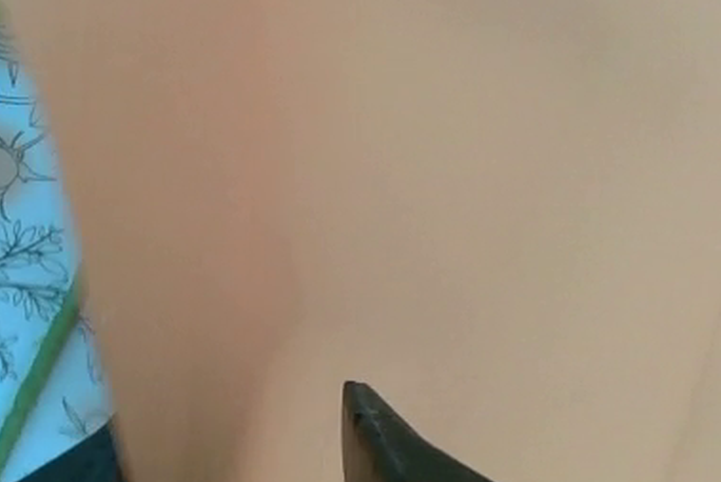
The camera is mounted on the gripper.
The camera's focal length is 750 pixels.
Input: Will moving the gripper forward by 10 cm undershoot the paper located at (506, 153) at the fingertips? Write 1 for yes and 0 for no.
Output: 0
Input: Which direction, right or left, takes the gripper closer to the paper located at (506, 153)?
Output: right
